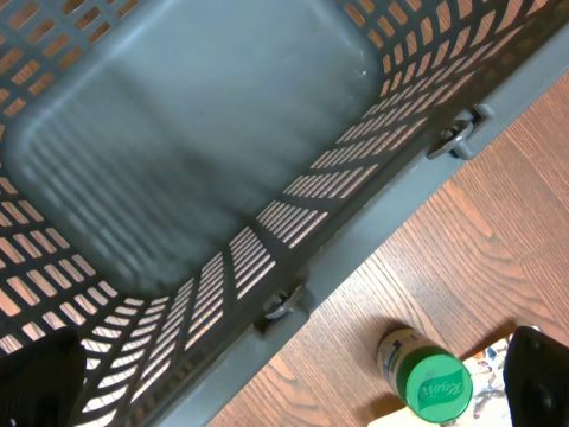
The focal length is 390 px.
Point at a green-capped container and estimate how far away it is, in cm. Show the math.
Location: (427, 374)
Opposite edges: (401, 397), (447, 351)
Size in pixels = sqrt((447 - 401)^2 + (397 - 351)^2) = 65 px
Physical size ≈ 6.1 cm
Depth = focal length * physical size / size in pixels = 390 * 6.1 / 65 = 36.6 cm
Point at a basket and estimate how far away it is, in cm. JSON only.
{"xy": [168, 154], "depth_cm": 39.4}
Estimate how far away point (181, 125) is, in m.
0.395
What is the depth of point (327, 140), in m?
0.403
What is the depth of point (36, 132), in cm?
37.9
